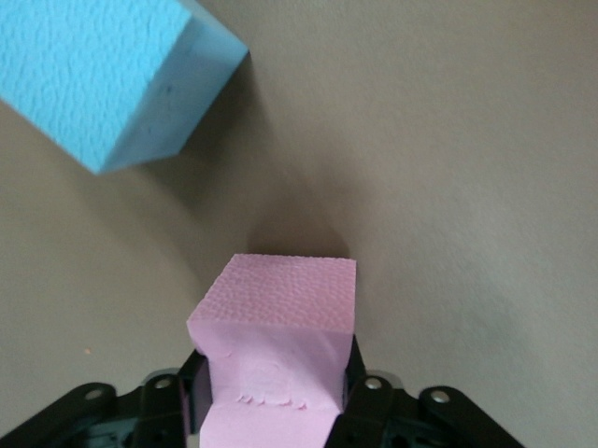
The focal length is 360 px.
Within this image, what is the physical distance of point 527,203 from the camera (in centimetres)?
16.1

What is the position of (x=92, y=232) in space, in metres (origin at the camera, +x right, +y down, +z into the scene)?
(-0.115, 0.003, 0.197)

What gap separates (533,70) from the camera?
14.5 cm

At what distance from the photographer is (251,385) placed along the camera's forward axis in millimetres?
134

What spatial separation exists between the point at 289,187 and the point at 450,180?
2.91 inches

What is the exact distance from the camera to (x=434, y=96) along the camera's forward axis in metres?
0.153

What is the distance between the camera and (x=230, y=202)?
18.0 centimetres

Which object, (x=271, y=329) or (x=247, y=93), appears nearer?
(x=271, y=329)

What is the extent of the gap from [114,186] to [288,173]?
9.2 cm

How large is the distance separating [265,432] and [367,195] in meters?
0.109

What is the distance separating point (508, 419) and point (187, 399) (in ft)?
0.582

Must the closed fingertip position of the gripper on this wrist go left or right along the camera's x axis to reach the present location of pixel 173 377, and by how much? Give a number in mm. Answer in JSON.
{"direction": "left", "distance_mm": 32}

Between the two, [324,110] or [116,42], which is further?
[324,110]

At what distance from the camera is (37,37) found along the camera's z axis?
106 millimetres

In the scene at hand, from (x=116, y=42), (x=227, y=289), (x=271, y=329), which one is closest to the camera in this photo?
(x=116, y=42)

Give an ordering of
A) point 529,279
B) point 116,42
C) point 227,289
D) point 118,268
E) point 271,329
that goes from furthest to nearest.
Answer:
point 118,268 > point 529,279 > point 227,289 > point 271,329 > point 116,42

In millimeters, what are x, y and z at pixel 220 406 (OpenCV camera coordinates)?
(-32, 69, 139)

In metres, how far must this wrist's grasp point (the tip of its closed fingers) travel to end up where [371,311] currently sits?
0.055

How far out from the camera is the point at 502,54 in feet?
0.475

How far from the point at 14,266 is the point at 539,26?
0.290 meters

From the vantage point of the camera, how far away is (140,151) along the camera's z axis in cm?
13.4

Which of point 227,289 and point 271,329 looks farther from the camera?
point 227,289

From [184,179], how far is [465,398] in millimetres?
150

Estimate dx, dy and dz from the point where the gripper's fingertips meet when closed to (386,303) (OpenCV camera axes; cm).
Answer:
(5.3, -2.3, 2.1)

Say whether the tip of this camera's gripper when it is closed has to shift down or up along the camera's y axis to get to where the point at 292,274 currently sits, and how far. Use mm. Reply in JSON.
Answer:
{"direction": "up", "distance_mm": 42}

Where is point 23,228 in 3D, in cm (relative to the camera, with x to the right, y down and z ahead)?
(-15.7, 0.0, 20.3)

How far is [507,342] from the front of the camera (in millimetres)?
182
